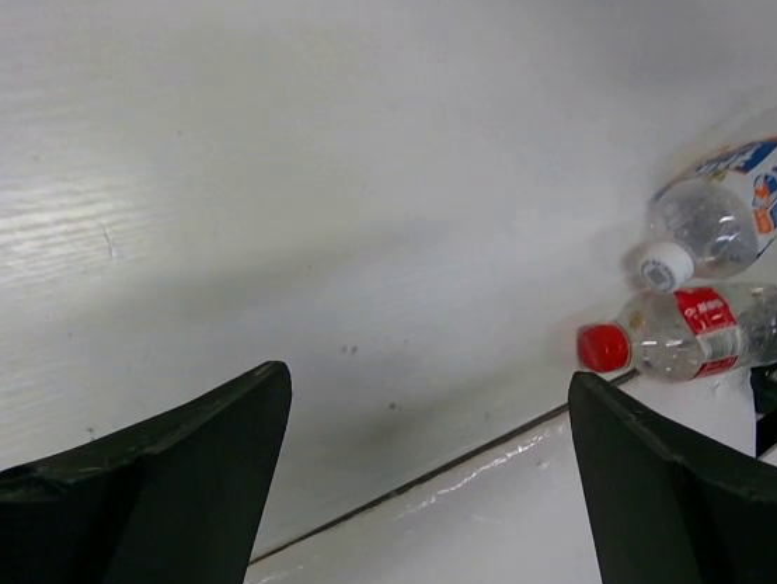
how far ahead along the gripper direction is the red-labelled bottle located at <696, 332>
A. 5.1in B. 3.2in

A

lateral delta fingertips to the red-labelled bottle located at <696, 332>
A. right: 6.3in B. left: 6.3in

A

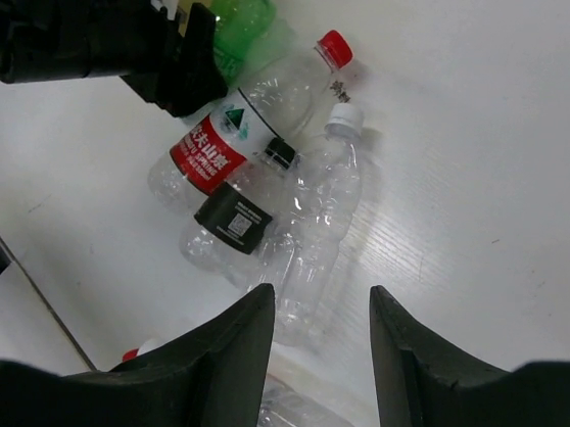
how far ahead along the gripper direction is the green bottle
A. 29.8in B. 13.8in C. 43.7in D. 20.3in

B

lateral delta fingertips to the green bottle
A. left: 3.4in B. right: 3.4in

A

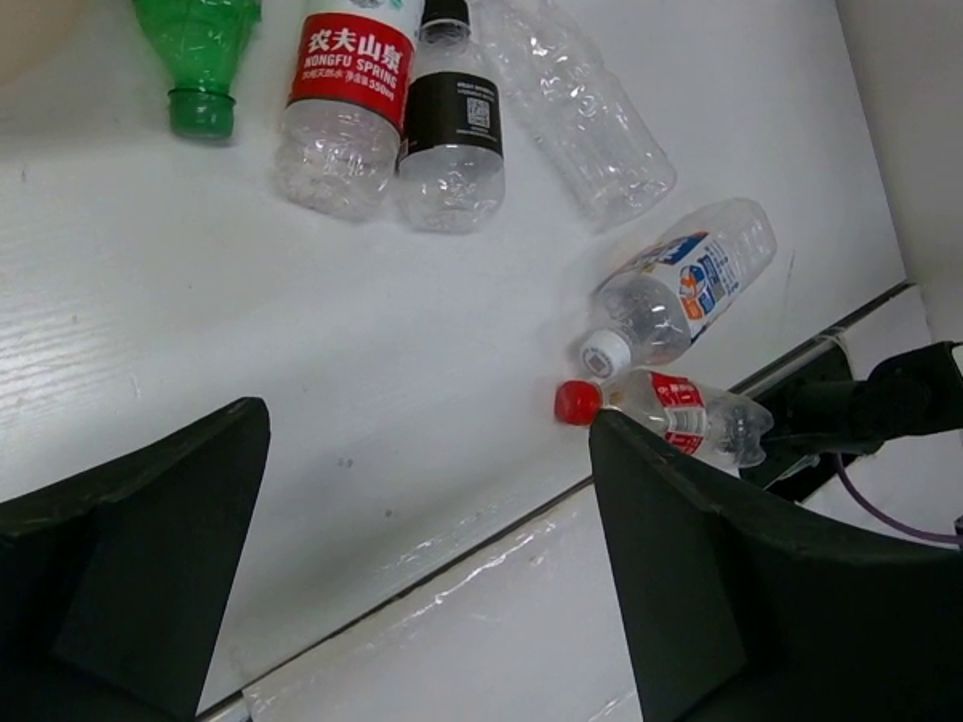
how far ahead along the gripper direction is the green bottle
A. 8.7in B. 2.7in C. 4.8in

A

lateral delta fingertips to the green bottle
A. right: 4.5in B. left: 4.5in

B

